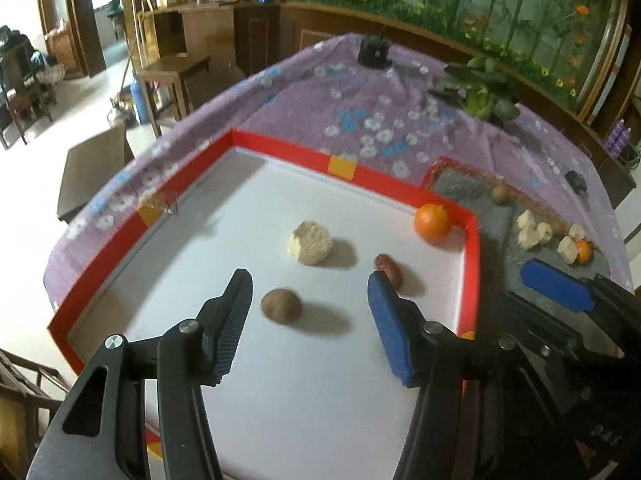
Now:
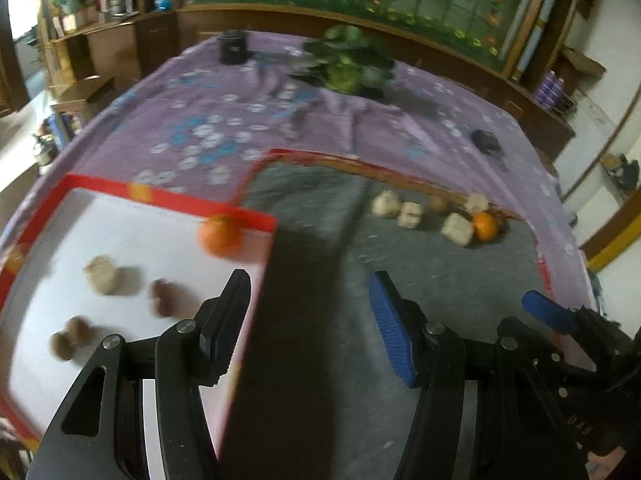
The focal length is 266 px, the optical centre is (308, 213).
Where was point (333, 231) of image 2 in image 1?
[498, 235]
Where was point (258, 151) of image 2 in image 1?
[427, 155]
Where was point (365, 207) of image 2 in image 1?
[512, 220]
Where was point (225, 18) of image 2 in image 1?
[327, 20]
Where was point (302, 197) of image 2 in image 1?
[472, 203]
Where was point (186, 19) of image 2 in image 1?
[287, 14]
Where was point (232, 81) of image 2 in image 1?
[379, 84]
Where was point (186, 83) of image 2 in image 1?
[332, 75]
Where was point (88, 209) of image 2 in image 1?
[260, 172]
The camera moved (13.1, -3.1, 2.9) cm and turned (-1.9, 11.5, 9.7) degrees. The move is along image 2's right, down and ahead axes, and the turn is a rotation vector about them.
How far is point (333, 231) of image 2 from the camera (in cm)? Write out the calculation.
Same point in image 1: (498, 235)
Lens distortion: too large to triangulate
Depth ≈ 23.8 cm
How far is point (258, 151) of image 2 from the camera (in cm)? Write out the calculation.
Same point in image 1: (427, 155)
Lens distortion: too large to triangulate
Depth ≈ 29.8 cm
